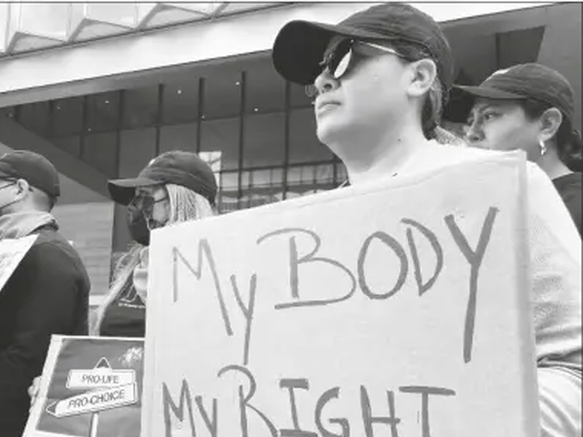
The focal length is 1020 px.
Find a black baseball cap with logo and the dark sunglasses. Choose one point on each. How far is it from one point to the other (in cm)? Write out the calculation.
Black baseball cap with logo: pixel (516, 89), depth ~ 200.2 cm
Dark sunglasses: pixel (352, 55), depth ~ 164.8 cm
Offset across the image ~ 36.8 cm
Depth offset = 200.2 - 164.8 = 35.4 cm
Distance = sqrt(offset across the image**2 + depth offset**2) = sqrt(36.8**2 + 35.4**2) = 51.1 cm
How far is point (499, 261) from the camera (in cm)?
130.6
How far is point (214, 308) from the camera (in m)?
1.61
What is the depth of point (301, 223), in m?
1.51
